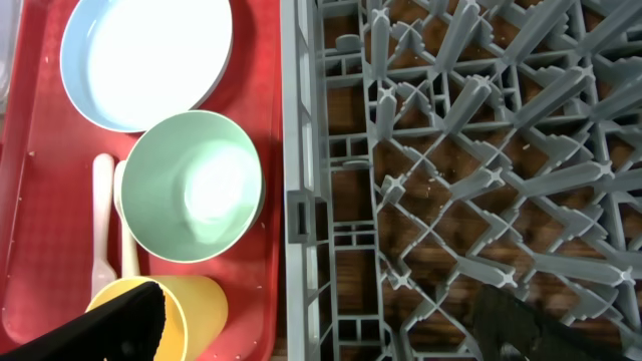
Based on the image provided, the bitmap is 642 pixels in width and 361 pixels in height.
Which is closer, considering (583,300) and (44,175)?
(583,300)

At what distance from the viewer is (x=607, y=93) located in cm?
24.4

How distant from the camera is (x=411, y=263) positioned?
0.257 m

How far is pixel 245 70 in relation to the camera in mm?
310

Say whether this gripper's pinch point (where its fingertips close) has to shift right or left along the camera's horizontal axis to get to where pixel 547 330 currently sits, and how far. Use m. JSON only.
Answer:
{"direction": "right", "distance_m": 0.047}

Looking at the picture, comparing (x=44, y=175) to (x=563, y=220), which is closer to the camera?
(x=563, y=220)

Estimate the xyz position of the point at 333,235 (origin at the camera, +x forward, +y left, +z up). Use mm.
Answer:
(257, -12, -44)

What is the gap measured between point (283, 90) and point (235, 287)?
0.175 m

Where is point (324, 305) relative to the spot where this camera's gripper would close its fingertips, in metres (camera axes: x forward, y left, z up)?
(0.159, -0.005, -0.063)

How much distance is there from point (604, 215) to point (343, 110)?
20.9 cm

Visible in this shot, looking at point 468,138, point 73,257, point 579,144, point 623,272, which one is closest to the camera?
point 623,272

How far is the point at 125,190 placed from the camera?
0.259m

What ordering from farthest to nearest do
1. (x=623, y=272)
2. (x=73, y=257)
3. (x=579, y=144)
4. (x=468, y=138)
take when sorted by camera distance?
(x=73, y=257)
(x=468, y=138)
(x=579, y=144)
(x=623, y=272)

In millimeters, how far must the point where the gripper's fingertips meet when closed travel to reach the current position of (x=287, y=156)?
106

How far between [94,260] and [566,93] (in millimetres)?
384

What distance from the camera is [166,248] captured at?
10.12 inches

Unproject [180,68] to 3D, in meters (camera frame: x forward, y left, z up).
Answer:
(0.321, 0.137, 0.110)

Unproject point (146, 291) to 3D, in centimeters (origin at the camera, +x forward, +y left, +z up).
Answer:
(8.6, 4.6, -3.0)

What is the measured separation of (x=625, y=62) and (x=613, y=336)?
194 millimetres

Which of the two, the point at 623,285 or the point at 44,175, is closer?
the point at 623,285

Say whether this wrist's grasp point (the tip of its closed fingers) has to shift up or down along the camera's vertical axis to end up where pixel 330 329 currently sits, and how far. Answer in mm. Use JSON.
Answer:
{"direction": "down", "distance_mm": 82}

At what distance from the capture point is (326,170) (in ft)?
0.852

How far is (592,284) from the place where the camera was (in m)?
0.231

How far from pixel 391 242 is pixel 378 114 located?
0.351 feet

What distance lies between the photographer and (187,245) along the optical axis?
0.272 meters

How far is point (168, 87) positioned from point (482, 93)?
280 mm

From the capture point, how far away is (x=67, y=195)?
32.3 cm
